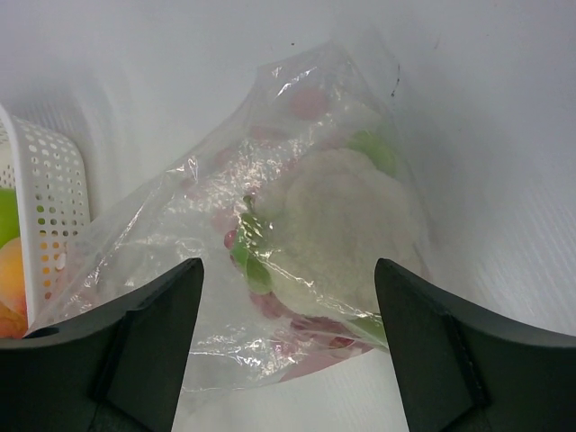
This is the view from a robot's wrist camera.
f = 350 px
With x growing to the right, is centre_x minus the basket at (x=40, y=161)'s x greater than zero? Yes
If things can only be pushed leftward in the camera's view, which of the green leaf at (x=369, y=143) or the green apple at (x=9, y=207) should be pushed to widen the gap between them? The green apple
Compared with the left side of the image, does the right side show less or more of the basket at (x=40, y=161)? Less
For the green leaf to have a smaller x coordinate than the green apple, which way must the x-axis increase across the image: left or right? Left
